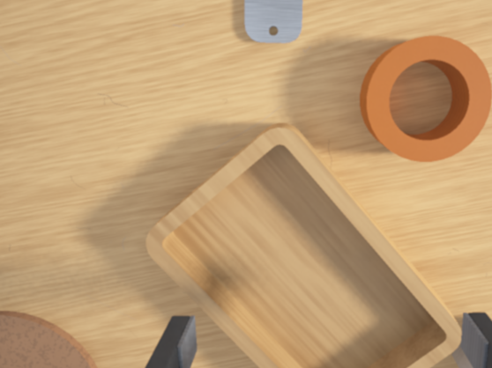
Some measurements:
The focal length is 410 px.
Operator: How far away from the fingertips is point (167, 194)?
[A] 204 mm
[B] 96 mm
Robot: [B] 96 mm
Operator: The roll of tape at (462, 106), relative to the gripper: left side or right side?
[A] left
[B] right
Robot: [B] right
Operator: sideways offset the coaster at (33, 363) vs gripper
[A] 143 mm to the left
[B] 143 mm to the right
Robot: [A] 143 mm to the left
Operator: In the wrist cam view, is the roll of tape up or down from where the gripper points, and by how much?
[A] 78 mm up
[B] 78 mm down
Robot: [A] 78 mm up
Operator: To point directly at the coaster, which way does the arm need to shift in the wrist camera view, upward or downward?
[A] down
[B] up
Robot: [A] down
Operator: Which way must you shift to be aligned with point (363, 99): left or right?
[A] left
[B] right
Robot: [B] right
